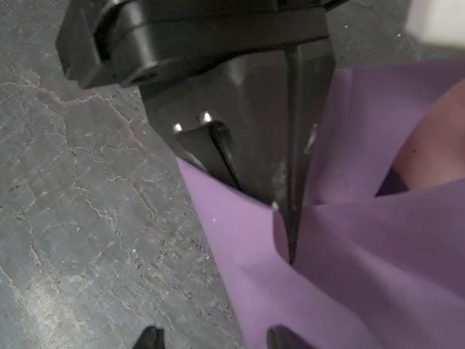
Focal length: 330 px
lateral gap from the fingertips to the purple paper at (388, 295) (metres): right by 0.07
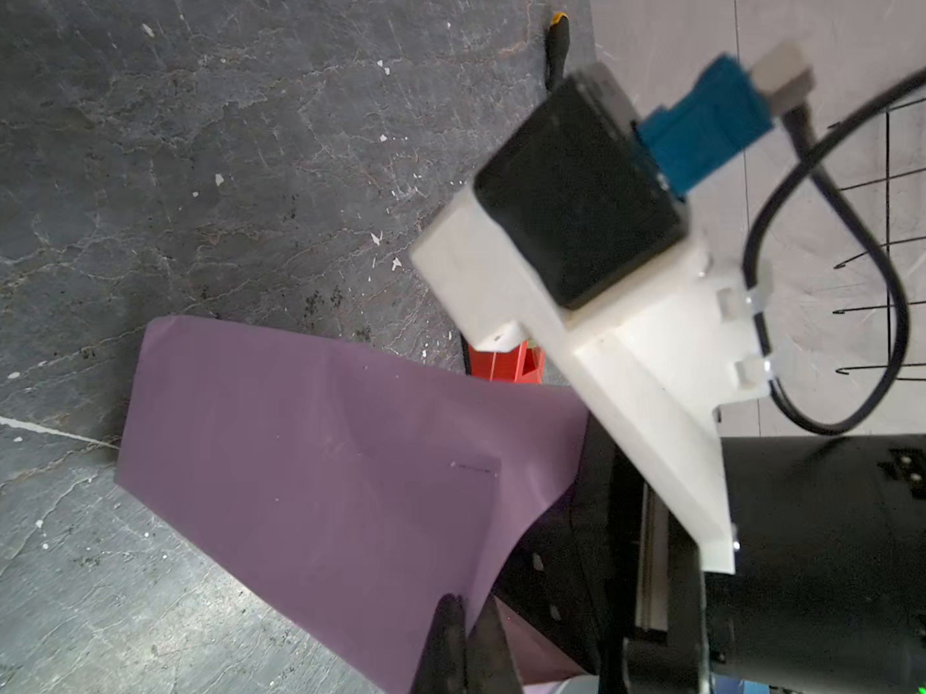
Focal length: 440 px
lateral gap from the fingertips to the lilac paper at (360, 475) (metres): left by 0.03
